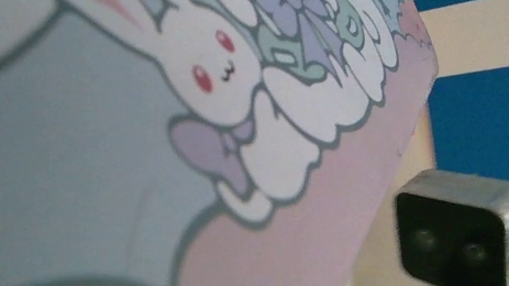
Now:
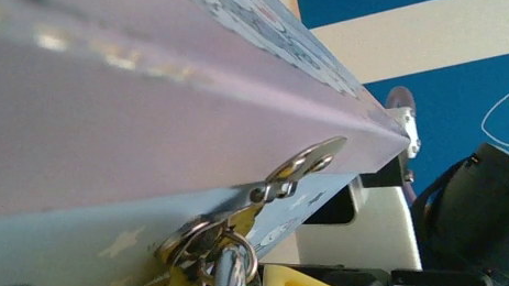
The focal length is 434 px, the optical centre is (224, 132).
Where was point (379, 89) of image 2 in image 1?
[496, 77]
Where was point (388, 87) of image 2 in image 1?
[507, 75]
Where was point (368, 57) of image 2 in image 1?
[485, 43]
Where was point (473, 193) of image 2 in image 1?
out of view
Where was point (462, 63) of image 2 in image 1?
out of view
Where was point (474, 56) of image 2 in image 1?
out of view
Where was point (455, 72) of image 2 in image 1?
out of view
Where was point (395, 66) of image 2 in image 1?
out of view
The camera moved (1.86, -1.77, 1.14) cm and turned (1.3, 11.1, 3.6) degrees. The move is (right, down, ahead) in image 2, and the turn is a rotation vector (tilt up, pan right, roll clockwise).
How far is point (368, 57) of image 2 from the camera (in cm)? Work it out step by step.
Match in image 1: (485, 43)
Lens distortion: small
Without the rotation = (485, 43) rotated by (-1.3, -11.1, -3.6) degrees = (375, 48)
Shift in y = 48 - 57 = -9 px, too small to triangulate
Depth ≈ 69.0 cm
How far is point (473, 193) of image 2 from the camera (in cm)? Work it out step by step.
Match in image 1: out of view, so can't triangulate
Depth ≈ 20.9 cm
